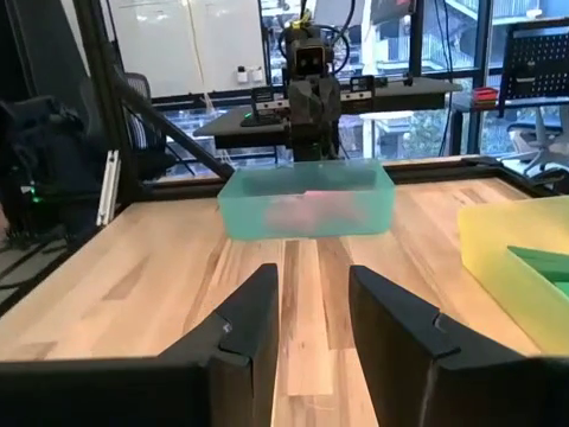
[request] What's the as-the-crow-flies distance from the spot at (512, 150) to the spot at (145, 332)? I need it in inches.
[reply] 148.5in
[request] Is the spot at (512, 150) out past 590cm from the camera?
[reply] no
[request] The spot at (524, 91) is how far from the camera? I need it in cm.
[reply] 210.1cm
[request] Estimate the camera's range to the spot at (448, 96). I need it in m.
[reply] 1.093m
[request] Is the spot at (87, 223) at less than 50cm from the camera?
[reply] no
